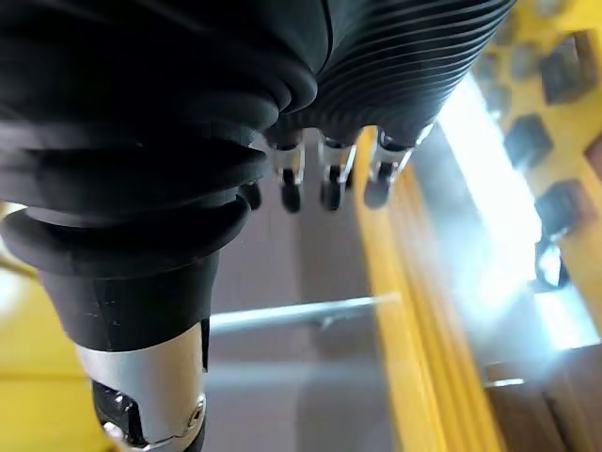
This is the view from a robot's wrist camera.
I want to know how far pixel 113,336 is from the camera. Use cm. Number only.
6.0

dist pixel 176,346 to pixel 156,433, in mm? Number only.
29

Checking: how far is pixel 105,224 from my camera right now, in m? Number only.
0.050

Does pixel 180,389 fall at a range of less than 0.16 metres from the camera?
Yep.

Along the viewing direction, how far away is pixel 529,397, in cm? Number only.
33.9

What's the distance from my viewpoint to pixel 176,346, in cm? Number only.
6.7

